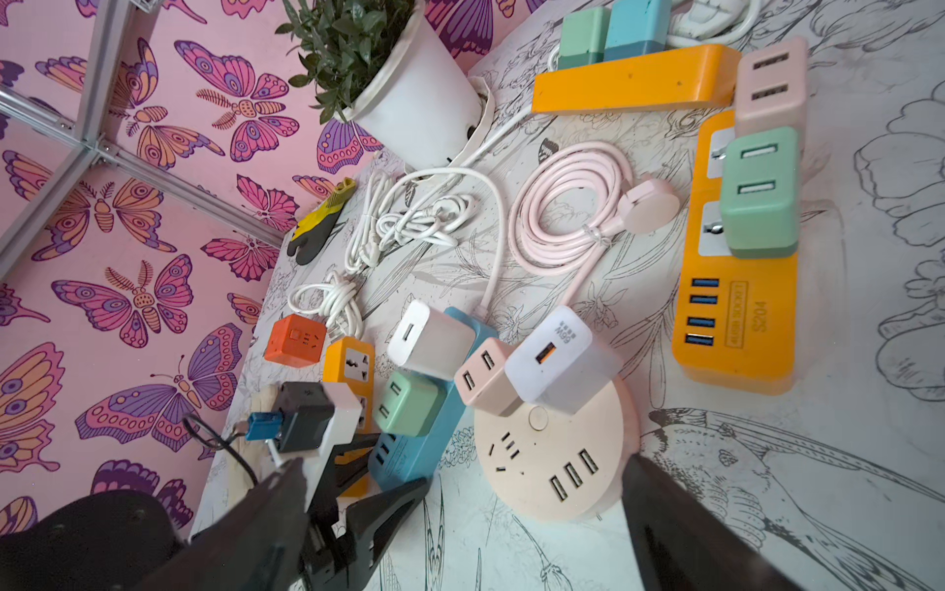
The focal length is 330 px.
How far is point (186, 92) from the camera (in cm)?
62.6
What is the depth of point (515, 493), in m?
0.214
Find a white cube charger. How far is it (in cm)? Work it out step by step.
Pixel: (429, 338)
Edge pixels: (416, 371), (446, 314)
Apparent size = sqrt((446 - 416)**2 + (371 - 314)**2) = 64 px
Physical size ~ 4.5 cm
Distance = focal length * physical size / apparent size = 330 * 4.5 / 64 = 23.2 cm
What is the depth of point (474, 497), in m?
0.262
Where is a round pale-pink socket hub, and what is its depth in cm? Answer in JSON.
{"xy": [551, 460], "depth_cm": 20.6}
